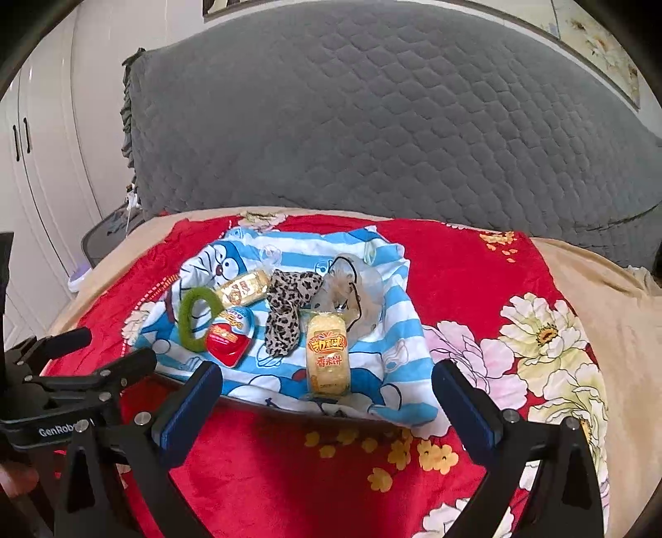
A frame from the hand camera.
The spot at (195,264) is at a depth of 35 centimetres.
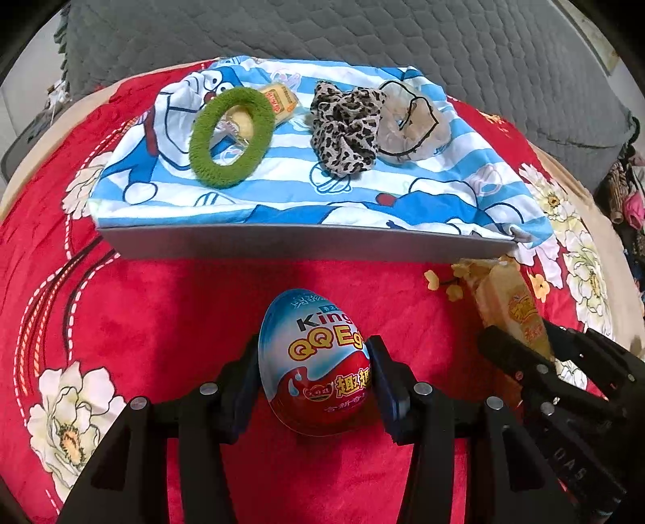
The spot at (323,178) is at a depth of 19 centimetres.
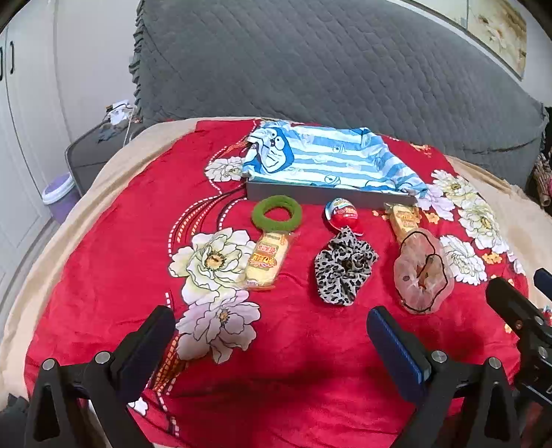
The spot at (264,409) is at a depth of 16 centimetres.
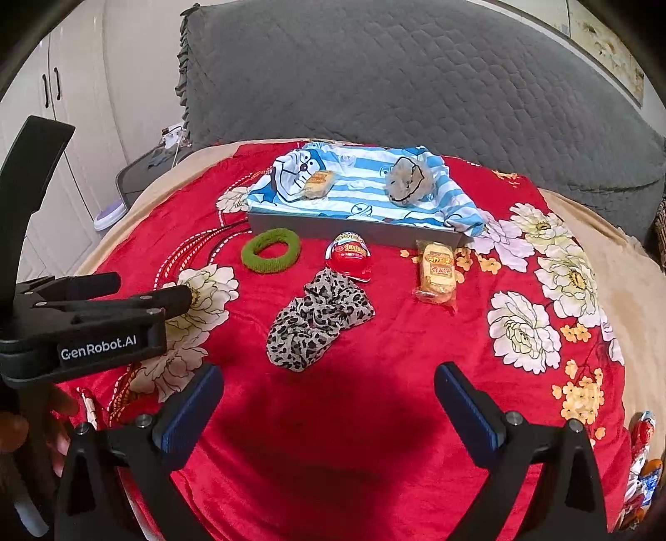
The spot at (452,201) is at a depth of 34 centimetres.
